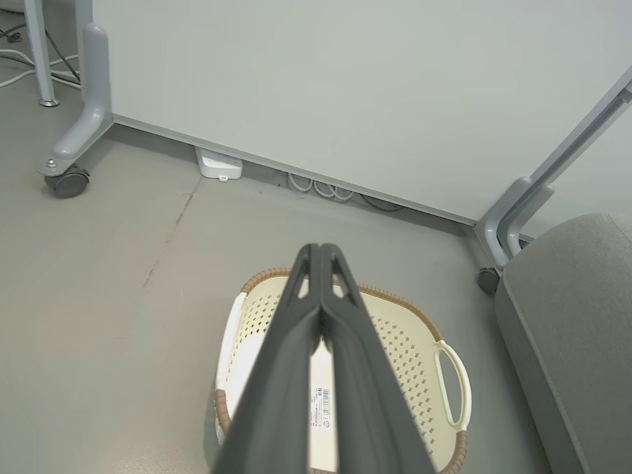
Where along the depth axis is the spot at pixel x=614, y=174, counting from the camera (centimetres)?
77.4 cm.
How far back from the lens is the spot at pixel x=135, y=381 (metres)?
0.449 m.
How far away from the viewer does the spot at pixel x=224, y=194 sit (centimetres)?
75.1 cm.
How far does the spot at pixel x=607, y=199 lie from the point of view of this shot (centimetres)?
83.0 cm.
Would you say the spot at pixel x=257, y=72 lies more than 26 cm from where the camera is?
Yes.
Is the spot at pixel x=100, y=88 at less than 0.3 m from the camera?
No.
